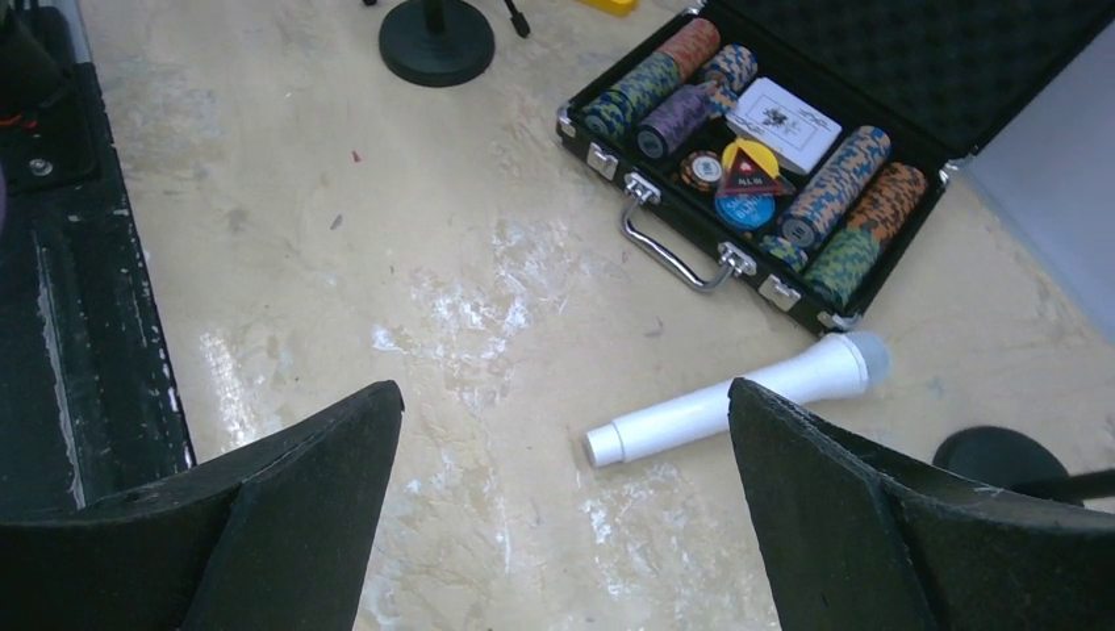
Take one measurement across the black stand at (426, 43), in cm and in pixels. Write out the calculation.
Physical size ≈ 10.5 cm
Edge pixels: (380, 43), (493, 43)
Size in the image = 493 - 380 = 113 px
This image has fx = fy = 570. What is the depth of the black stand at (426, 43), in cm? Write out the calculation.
Distance from the camera = focal length * physical size / size in the image = 570 * 10.5 / 113 = 53.0 cm
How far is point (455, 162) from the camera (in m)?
0.498
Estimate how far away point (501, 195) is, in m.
0.489
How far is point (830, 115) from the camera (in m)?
0.534
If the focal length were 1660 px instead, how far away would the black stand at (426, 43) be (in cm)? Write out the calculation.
Distance from the camera = focal length * physical size / size in the image = 1660 * 10.5 / 113 = 154.2 cm
